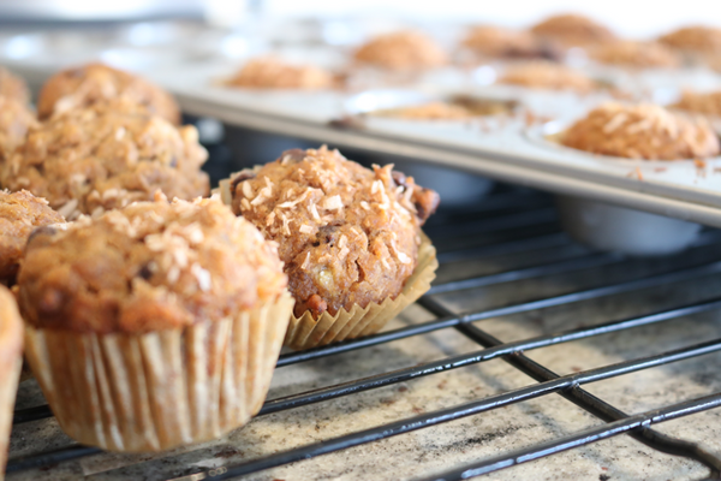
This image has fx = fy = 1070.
> distance camera the pleated cupcake wrapper at pixel (160, 380)
277 millimetres.
> Could you tell me how long the muffin top at pixel (148, 269) is in the real world?
67 millimetres.
> Am I right that the muffin at pixel (153, 322) is wider than 40 millimetres? Reply YES or NO.
YES.
